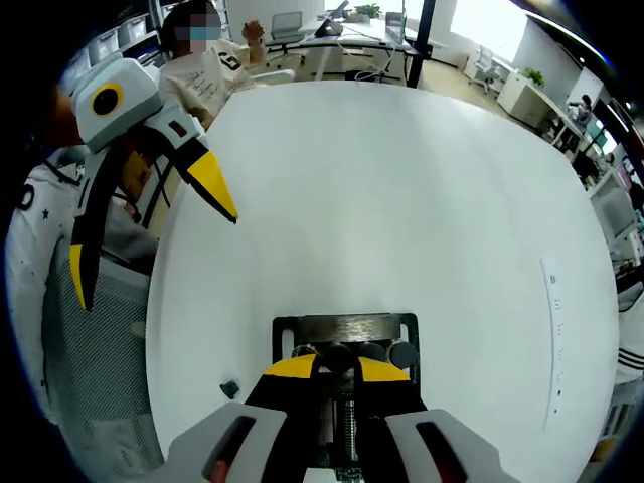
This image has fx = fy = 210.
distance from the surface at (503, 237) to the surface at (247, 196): 35.8 cm.
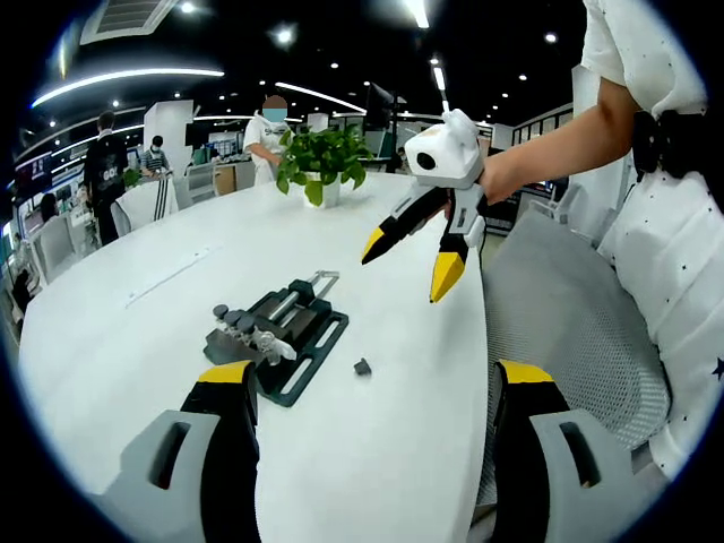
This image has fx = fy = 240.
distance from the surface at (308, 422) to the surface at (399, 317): 19.0 cm.
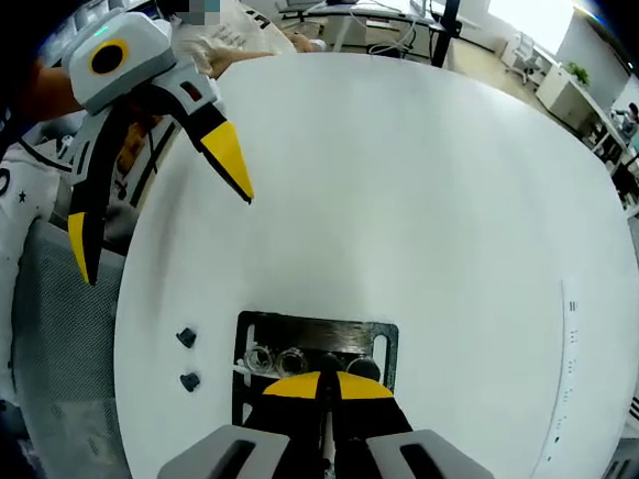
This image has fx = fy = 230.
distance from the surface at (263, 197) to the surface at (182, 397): 22.9 cm.
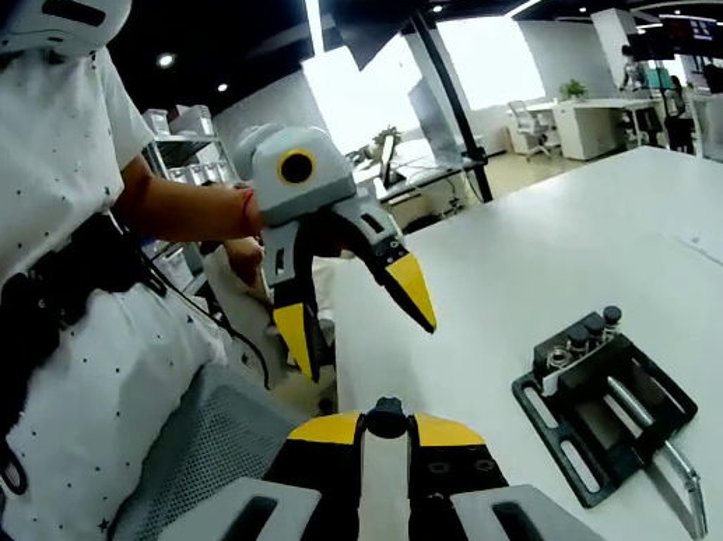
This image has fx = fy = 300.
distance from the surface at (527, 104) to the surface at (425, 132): 465.5 cm.
